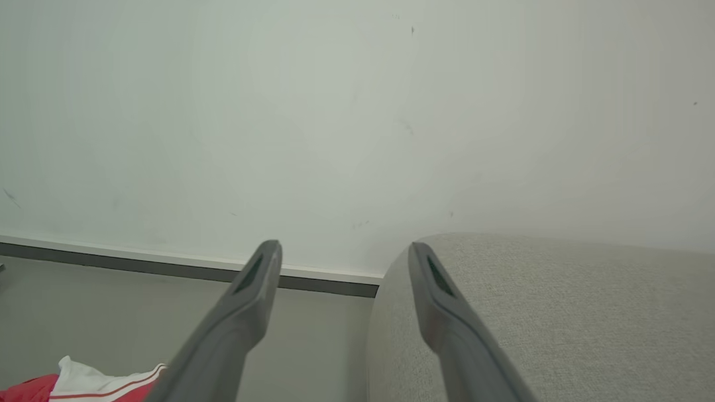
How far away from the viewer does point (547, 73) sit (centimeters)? 59.3 centimeters
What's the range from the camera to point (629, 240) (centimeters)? 72.2 centimeters
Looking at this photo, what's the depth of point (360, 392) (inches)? 22.4 inches
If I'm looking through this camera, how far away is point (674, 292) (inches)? 12.8 inches
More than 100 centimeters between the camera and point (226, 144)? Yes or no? no
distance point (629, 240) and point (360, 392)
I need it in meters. 0.683 meters
